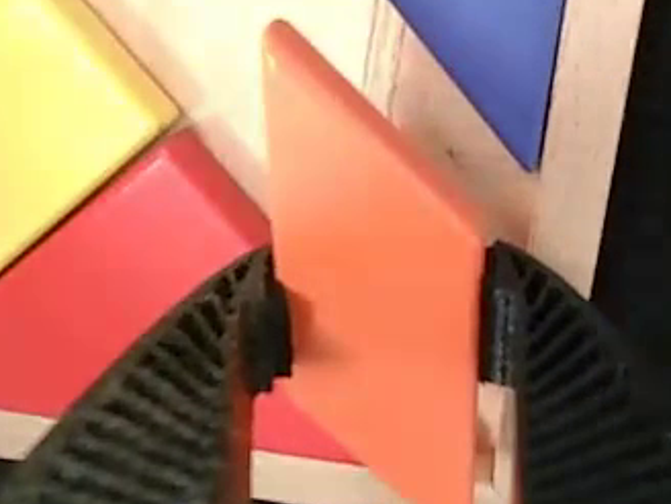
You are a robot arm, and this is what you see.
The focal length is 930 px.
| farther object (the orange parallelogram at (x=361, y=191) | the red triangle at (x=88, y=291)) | red triangle |
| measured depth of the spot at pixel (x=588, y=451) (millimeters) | 92 |
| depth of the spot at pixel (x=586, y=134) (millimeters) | 123 |
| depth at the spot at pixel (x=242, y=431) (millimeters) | 106 |
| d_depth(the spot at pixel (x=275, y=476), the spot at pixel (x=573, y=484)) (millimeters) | 71 |
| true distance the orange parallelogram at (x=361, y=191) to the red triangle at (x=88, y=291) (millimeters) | 53 |
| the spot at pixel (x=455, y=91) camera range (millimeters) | 129 |
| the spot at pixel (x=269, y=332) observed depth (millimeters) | 121 |
